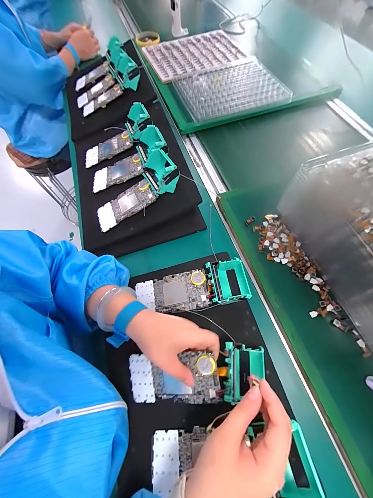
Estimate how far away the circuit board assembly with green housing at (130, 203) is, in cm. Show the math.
Endpoints: (98, 215), (176, 165)
Actual size ≈ 17.9 cm
Size in the image = √((176 - 98)² + (215 - 165)²) = 93 px
Focal length ≈ 200 px
Distance = focal length × actual size / size in the image = 200 × 17.9 / 93 = 38.5 cm
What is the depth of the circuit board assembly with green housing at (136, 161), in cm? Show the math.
Endpoints: (94, 193), (161, 133)
Actual size ≈ 18.8 cm
Size in the image = √((161 - 94)² + (193 - 133)²) = 90 px
Distance = focal length × actual size / size in the image = 200 × 18.8 / 90 = 41.8 cm
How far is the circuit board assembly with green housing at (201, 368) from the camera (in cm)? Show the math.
Endpoints: (129, 372), (265, 372)
Actual size ≈ 18.8 cm
Size in the image = 265 - 129 = 136 px
Distance = focal length × actual size / size in the image = 200 × 18.8 / 136 = 27.6 cm
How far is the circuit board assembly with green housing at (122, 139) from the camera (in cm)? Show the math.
Endpoints: (145, 107), (86, 168)
Actual size ≈ 19.9 cm
Size in the image = √((145 - 86)² + (168 - 107)²) = 85 px
Distance = focal length × actual size / size in the image = 200 × 19.9 / 85 = 46.8 cm
